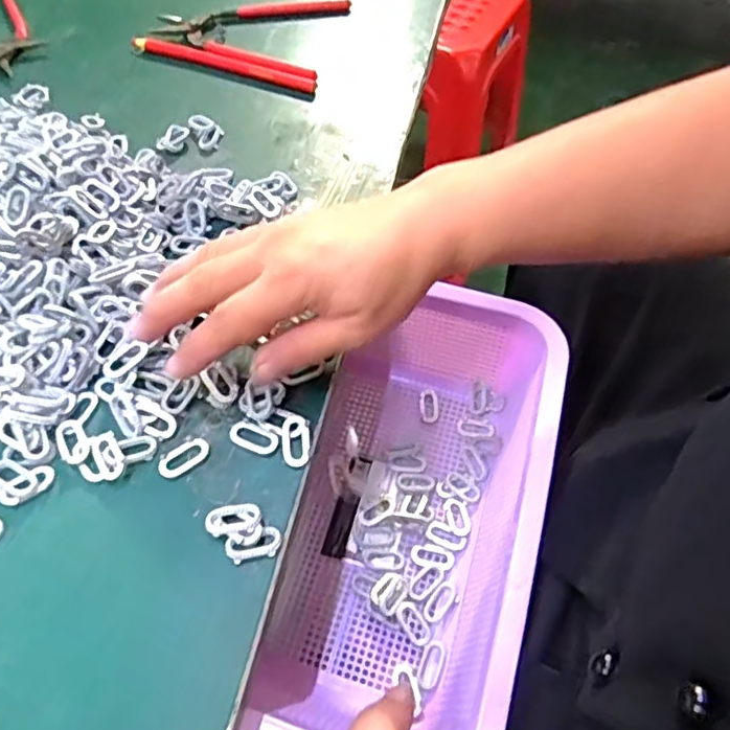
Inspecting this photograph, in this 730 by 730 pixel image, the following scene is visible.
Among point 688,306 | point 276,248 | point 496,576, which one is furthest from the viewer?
point 688,306

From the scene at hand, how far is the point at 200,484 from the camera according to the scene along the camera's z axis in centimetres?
30.2

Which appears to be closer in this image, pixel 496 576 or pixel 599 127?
pixel 599 127

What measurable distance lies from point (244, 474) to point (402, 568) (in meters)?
0.127

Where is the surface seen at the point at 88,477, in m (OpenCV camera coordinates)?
(-0.133, 0.054, 0.302)

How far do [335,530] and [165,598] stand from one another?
135 mm

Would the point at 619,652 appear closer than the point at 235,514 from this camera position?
Yes

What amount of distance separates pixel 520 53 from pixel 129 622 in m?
1.124

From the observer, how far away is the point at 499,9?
1.038m

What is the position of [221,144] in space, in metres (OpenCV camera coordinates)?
(-0.101, -0.154, 0.435)

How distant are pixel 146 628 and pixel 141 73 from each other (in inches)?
16.07

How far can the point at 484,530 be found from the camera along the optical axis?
0.383 metres

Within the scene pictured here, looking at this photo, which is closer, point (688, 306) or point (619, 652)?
point (619, 652)

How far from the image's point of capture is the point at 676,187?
0.289 m

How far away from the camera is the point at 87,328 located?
330 millimetres

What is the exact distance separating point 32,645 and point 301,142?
34.0 centimetres

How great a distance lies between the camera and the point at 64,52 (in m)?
0.502

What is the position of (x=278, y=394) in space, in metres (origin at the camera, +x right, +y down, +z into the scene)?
(-0.044, 0.015, 0.322)

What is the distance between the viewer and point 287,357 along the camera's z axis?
28.8 cm

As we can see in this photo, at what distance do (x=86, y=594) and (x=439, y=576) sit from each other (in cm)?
19.3

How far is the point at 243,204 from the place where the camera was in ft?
1.254

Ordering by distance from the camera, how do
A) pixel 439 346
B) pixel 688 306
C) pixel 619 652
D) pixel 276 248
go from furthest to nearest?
pixel 688 306 → pixel 439 346 → pixel 276 248 → pixel 619 652

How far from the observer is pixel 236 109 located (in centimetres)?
45.2
